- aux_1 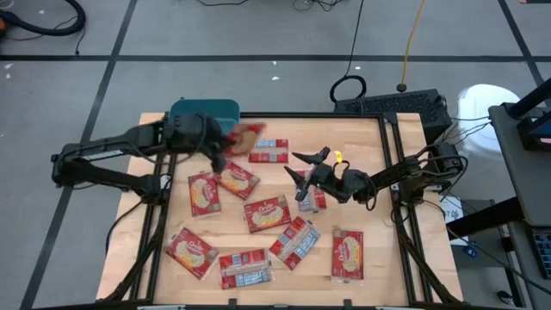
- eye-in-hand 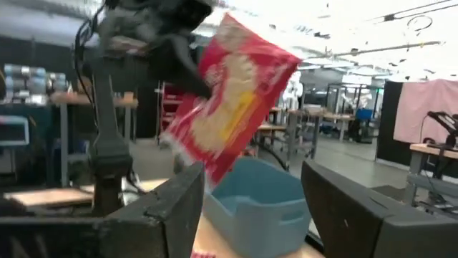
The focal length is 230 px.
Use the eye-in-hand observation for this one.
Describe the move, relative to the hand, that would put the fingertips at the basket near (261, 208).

right by 0.040 m, down by 0.191 m and forward by 0.207 m

